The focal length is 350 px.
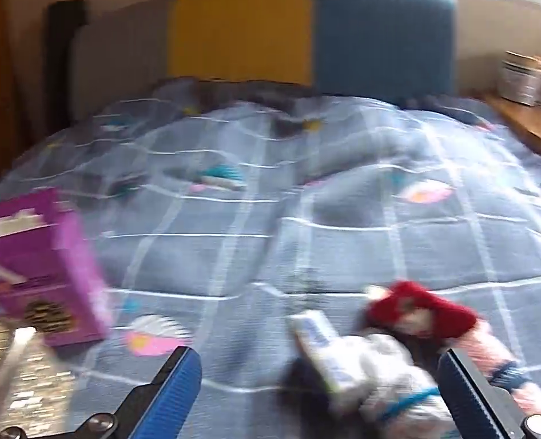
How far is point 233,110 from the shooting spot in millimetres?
706

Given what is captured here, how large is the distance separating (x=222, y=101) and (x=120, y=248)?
530 mm

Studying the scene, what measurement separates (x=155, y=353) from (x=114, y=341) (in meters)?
0.048

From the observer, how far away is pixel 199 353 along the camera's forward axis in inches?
11.33

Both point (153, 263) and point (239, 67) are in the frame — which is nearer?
point (153, 263)

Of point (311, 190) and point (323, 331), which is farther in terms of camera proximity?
point (311, 190)

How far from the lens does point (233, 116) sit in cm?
68.6

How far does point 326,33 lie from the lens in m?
0.773

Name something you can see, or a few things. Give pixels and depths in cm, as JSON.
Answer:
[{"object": "checked bedspread", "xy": [321, 210], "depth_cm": 43.1}]

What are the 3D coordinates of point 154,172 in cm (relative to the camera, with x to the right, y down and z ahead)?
(-18.8, -7.7, 54.3)

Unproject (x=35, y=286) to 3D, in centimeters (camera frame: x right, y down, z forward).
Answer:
(-20.4, 5.0, 24.9)

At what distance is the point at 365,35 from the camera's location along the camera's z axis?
0.761m

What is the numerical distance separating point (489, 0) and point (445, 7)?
0.377m

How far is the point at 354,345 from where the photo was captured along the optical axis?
0.855 ft

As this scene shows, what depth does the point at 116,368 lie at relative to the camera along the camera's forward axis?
0.278 metres

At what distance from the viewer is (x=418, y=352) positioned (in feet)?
0.891

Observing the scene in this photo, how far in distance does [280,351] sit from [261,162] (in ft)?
1.268

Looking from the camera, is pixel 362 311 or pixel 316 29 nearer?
pixel 362 311
